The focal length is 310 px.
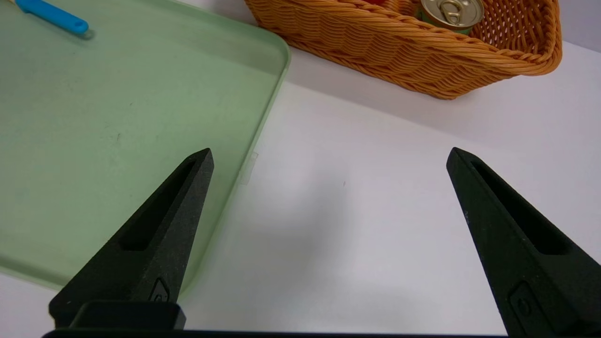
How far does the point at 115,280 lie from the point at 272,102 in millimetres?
233

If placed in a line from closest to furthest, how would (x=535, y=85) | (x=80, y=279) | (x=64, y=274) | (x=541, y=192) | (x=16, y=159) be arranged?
(x=80, y=279), (x=64, y=274), (x=16, y=159), (x=541, y=192), (x=535, y=85)

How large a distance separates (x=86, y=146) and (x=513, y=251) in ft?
0.925

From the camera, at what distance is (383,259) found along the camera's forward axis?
237 millimetres

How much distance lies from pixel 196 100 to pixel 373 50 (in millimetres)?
166

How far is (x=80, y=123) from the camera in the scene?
248 millimetres

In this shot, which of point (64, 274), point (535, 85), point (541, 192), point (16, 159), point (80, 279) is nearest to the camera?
point (80, 279)

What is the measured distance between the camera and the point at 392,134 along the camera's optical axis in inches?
11.41

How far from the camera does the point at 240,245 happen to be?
227 mm

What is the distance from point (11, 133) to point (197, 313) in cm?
20.4

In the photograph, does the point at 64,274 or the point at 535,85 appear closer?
the point at 64,274

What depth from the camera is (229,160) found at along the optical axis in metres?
0.254

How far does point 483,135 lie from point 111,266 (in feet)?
1.095

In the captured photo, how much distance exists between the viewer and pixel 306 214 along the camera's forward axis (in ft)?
0.801

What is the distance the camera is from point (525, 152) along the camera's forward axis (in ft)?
0.999

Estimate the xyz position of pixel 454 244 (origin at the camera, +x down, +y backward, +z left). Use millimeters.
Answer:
(61, -251, -125)

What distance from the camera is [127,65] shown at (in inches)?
10.97

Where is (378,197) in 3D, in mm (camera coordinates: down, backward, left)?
(23, -259, -65)

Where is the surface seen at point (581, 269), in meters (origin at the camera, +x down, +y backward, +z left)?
(0.021, -0.066, -0.061)

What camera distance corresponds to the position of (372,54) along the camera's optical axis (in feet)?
0.935

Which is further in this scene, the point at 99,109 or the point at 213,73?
the point at 213,73

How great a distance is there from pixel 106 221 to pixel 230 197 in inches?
3.53
